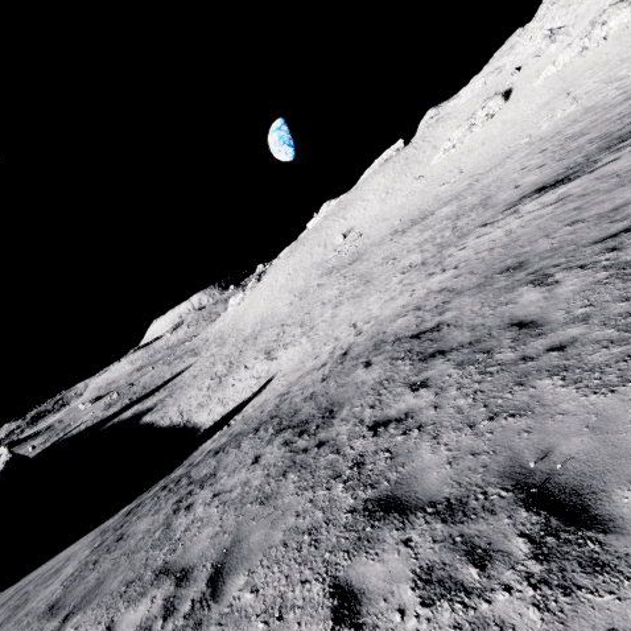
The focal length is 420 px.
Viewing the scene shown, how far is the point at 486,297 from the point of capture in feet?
31.0

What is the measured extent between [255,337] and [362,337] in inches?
1786

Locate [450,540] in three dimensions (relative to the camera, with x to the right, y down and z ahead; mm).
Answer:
(1160, 1933, 3401)

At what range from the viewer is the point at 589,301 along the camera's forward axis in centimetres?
613

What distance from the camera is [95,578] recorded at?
8.34 metres

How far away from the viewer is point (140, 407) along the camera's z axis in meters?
74.5

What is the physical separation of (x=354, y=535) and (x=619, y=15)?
196 feet

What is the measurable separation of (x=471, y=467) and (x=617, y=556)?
1.68 m

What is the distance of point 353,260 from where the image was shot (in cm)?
5944

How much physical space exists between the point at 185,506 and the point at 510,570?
850cm

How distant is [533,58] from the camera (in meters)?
57.6

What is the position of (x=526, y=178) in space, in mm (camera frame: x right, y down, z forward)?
(14856, -9441, 30101)

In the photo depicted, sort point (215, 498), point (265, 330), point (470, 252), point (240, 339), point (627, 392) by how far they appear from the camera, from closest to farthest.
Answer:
point (627, 392)
point (215, 498)
point (470, 252)
point (265, 330)
point (240, 339)

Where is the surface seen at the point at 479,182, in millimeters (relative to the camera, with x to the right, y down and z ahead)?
(17442, -13754, 45374)

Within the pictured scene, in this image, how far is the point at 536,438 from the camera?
397cm

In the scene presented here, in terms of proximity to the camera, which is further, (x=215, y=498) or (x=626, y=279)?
(x=215, y=498)

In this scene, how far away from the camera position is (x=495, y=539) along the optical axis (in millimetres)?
3146

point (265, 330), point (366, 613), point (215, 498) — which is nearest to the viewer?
point (366, 613)

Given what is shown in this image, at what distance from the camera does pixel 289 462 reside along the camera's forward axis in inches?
294

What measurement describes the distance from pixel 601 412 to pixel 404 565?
2313 millimetres

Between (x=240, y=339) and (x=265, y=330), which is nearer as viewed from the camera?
(x=265, y=330)

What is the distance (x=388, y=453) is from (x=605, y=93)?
4533cm

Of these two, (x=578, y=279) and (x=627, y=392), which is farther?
(x=578, y=279)
